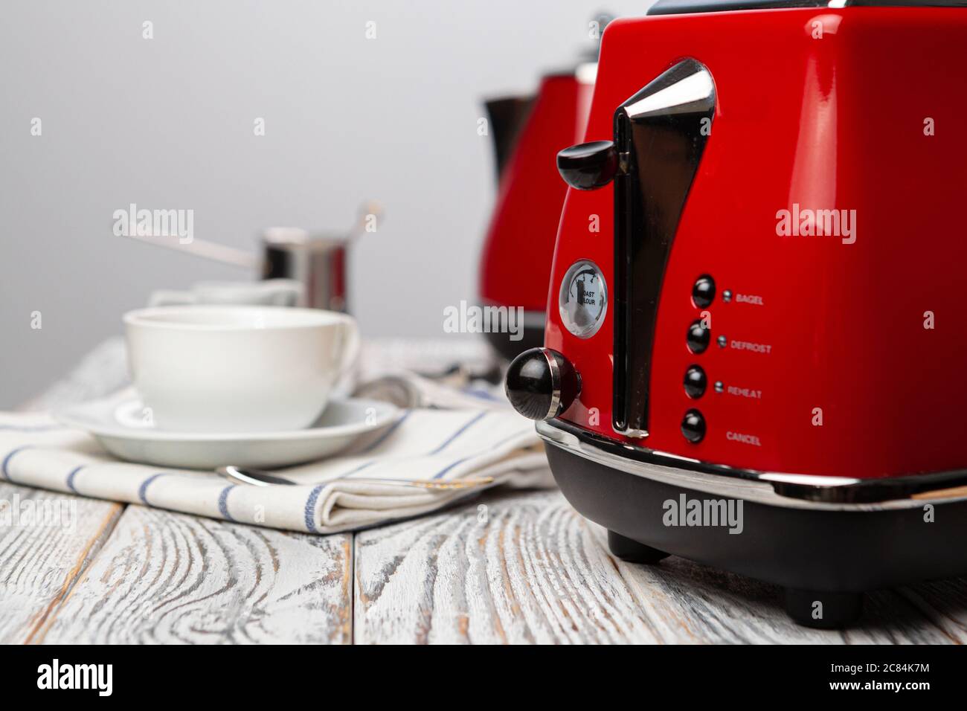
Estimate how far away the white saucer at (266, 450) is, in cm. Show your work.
Opposite edges: (59, 416), (390, 424)
Actual size ≈ 21.1 cm
Apparent size = √((390 − 59)² + (424 − 416)²) = 331 px
Focal length ≈ 990 px
Depth = focal length × actual size / apparent size = 990 × 21.1 / 331 = 63.1 cm
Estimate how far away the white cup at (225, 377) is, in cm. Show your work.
Opposite edges: (126, 353), (356, 353)
Actual size ≈ 14.8 cm
Apparent size = 356 − 126 = 230 px
Depth = focal length × actual size / apparent size = 990 × 14.8 / 230 = 63.7 cm
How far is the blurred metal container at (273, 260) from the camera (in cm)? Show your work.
Opposite edges: (130, 236), (374, 203)
Actual size ≈ 28.2 cm
Apparent size = √((374 − 130)² + (236 − 203)²) = 246 px
Depth = focal length × actual size / apparent size = 990 × 28.2 / 246 = 113.5 cm
